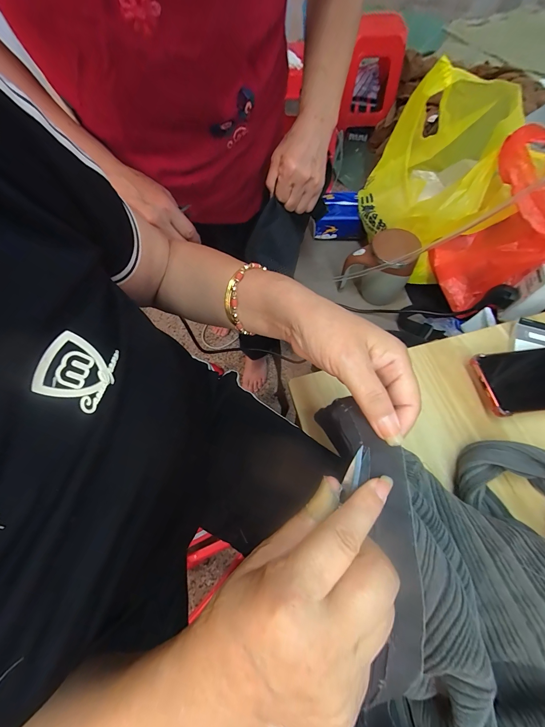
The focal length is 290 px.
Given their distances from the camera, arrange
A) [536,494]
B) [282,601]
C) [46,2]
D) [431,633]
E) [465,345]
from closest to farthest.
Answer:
[282,601] < [431,633] < [46,2] < [536,494] < [465,345]

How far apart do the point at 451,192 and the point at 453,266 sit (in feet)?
0.405

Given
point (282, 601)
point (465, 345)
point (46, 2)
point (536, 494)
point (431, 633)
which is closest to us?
point (282, 601)

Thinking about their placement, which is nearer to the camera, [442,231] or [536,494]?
[536,494]

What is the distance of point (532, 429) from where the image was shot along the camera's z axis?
34.4 centimetres

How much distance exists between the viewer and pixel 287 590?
0.431 feet

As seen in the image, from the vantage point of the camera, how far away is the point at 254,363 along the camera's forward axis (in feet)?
3.841

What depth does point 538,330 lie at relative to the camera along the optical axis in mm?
381

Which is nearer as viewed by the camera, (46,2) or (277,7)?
(46,2)

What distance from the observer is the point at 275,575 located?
139 millimetres

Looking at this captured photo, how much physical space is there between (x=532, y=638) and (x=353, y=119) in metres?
1.990

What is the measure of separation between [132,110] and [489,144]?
0.598 metres

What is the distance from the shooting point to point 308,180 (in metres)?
0.405

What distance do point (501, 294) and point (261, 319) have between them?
1.488ft

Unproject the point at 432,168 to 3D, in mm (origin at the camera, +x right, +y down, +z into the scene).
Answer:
(347, -421, 624)

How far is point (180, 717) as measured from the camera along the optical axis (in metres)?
0.145

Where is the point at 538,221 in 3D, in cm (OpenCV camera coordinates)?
(37.9, -20.1, 41.0)

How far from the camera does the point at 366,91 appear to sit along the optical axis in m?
1.621

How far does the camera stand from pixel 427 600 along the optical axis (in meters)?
0.178

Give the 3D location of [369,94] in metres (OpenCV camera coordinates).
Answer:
(0.538, -1.486, 1.596)

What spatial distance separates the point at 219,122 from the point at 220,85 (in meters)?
0.049

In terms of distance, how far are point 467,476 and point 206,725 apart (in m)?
0.282

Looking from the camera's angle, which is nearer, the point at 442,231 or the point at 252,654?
the point at 252,654
